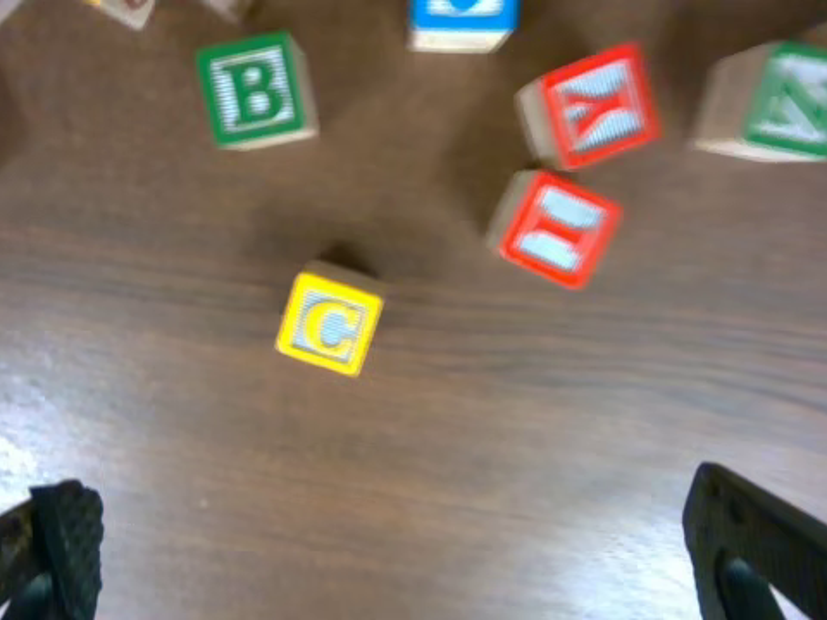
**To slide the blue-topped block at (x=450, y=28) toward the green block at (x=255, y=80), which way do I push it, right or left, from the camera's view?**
Left.

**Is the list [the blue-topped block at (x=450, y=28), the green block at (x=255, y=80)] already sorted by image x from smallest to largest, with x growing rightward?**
No.

